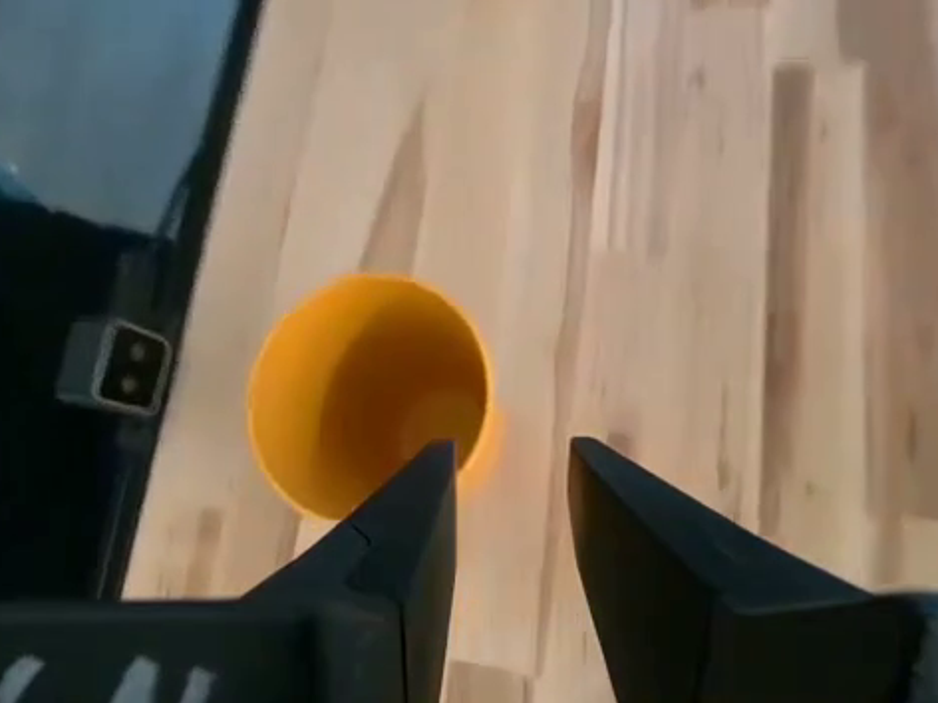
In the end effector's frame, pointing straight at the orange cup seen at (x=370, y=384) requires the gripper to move down.
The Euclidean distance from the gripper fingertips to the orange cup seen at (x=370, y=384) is 183 mm.
